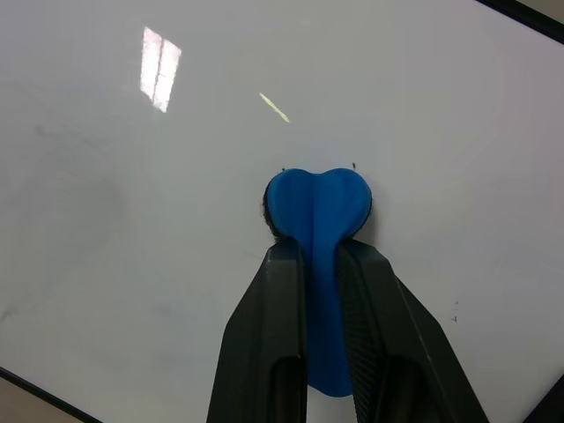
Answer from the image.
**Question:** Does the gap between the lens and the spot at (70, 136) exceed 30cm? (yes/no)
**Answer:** no

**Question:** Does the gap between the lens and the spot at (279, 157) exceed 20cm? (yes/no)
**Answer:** no

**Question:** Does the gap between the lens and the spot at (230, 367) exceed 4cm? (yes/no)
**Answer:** yes

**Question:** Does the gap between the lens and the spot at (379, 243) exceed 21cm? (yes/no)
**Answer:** no

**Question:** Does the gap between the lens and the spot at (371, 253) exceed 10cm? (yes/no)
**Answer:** no

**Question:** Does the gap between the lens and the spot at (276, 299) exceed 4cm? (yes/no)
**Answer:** yes

